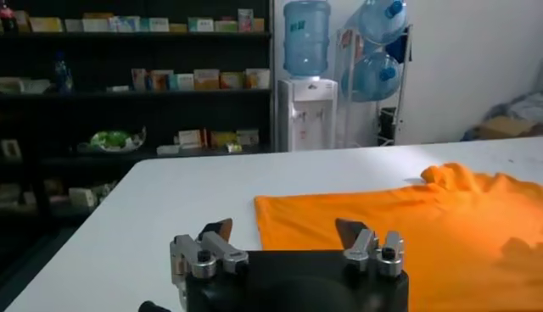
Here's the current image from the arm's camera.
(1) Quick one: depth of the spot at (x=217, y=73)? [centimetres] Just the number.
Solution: 173.7
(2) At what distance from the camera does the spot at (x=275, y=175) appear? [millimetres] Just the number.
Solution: 584
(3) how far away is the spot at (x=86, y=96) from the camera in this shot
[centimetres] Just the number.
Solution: 154.0
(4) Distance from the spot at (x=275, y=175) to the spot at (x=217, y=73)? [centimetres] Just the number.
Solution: 133.3
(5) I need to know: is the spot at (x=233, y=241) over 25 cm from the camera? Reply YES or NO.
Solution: YES
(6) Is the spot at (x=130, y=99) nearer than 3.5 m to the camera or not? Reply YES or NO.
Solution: YES
